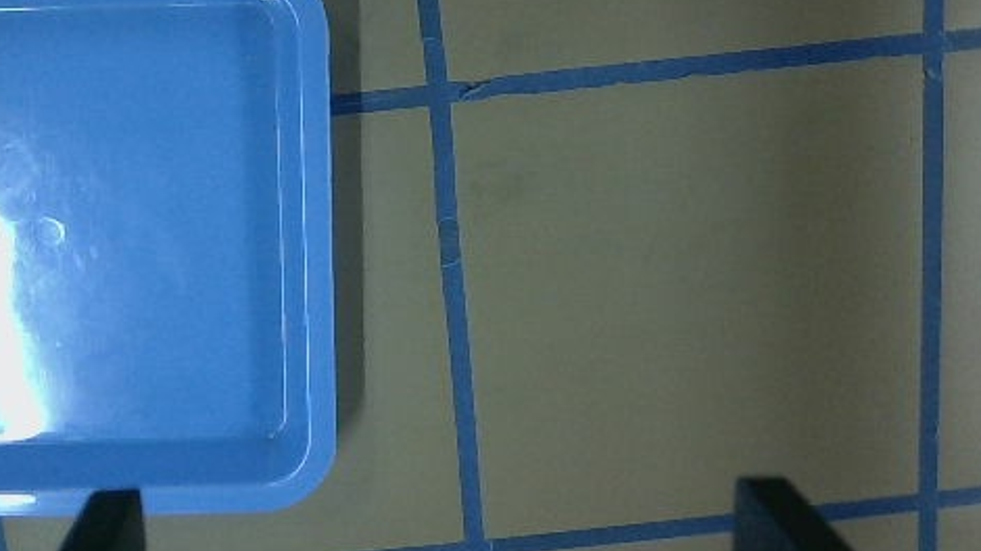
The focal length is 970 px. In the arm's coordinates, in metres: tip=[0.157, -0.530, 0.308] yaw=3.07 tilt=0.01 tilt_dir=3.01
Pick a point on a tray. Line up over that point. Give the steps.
Tray: pixel (11, 190)
Where the gripper would land: (378, 201)
Offset right in the picture: about -0.177 m
Offset up in the picture: about 0.010 m
Picture right, in the arm's axes = (cos(yaw), sin(yaw)) = (cos(3.07), sin(3.07)) = (-0.997, 0.072)
Picture up, in the arm's axes = (-sin(yaw), cos(yaw)) = (-0.072, -0.997)
Move = offset right * picture right + offset up * picture up = -0.177 * (-0.997, 0.072) + 0.010 * (-0.072, -0.997) = (0.176, -0.023) m
Goal = tip + move = (0.157, -0.530) + (0.176, -0.023) = (0.333, -0.553) m
Length of the move = sqrt(0.176^2 + (-0.023)^2) = 0.177 m
Lined up already (within 0.02 m)? 0.177 >= 0.02, so no
